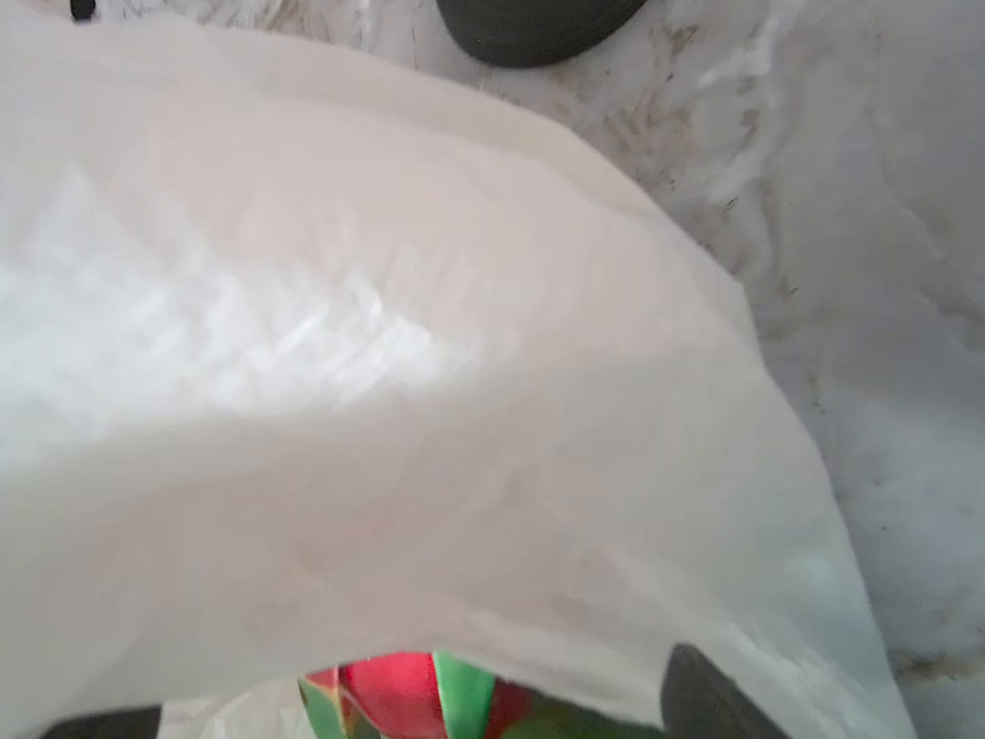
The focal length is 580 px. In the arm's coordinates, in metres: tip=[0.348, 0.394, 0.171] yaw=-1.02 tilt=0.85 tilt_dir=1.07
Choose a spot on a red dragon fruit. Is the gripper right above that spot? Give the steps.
Red dragon fruit: pixel (396, 699)
Spot straight below the gripper: (598, 575)
Error right in the picture ≈ -0.043 m
Error up in the picture ≈ -0.026 m
Picture right, in the arm's axes = (cos(yaw), sin(yaw)) = (cos(-1.02), sin(-1.02)) = (0.523, -0.852)
Picture up, in the arm's axes = (-sin(yaw), cos(yaw)) = (0.852, 0.523)
Move = error right · picture right + error up · picture up = -0.043 · (0.523, -0.852) + (-0.026) · (0.852, 0.523) = (-0.045, 0.023) m
Goal = tip + move = (0.348, 0.394) + (-0.045, 0.023) = (0.303, 0.417) m
Distance to move = √((-0.045)² + 0.023²) = 0.051 m
Lined up (within 0.02 m)? 0.051 ≥ 0.02, so no
